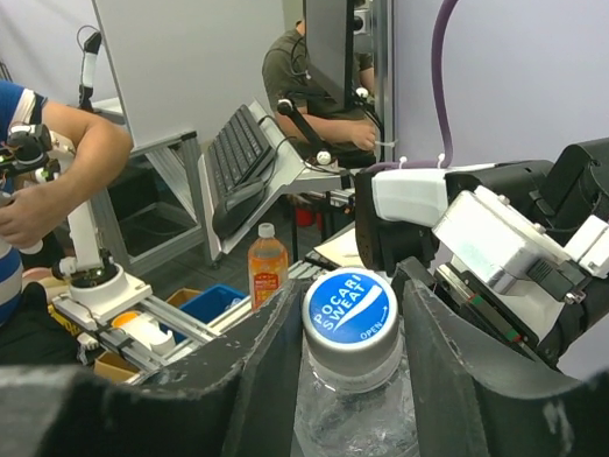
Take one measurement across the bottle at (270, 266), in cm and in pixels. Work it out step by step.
Physical size: about 7.8 cm
Edges: (248, 266), (288, 266)
Size in the image = 288 - 248 = 40 px
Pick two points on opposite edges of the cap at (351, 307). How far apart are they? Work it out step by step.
Physical size: about 3.2 cm
Edges: (351, 268), (351, 375)
Size in the image = 375 - 268 = 107 px
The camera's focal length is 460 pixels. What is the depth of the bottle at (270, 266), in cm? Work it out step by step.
Depth = focal length * physical size / size in the image = 460 * 7.8 / 40 = 89.7 cm
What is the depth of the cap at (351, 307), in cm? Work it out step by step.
Depth = focal length * physical size / size in the image = 460 * 3.2 / 107 = 13.8 cm
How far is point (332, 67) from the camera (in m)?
0.682
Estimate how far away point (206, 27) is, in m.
2.214
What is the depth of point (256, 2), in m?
2.395
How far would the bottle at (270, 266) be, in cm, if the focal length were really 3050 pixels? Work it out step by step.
Depth = focal length * physical size / size in the image = 3050 * 7.8 / 40 = 594.8 cm
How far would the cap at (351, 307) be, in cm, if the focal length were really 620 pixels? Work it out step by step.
Depth = focal length * physical size / size in the image = 620 * 3.2 / 107 = 18.5 cm
